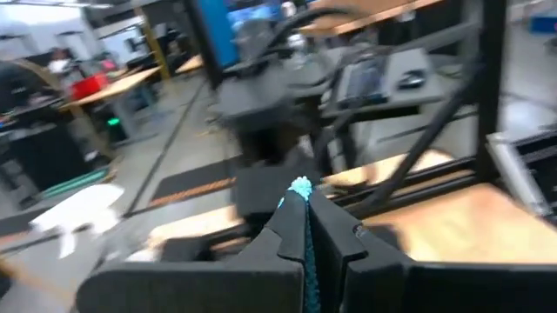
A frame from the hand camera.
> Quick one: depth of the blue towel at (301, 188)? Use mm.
104mm
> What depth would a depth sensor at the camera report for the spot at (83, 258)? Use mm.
2172mm
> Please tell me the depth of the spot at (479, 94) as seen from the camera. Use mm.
475mm
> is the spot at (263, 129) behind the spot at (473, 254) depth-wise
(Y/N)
N
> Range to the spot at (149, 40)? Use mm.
4825mm
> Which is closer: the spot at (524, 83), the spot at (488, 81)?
the spot at (488, 81)
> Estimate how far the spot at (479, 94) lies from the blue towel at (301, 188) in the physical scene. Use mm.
511mm
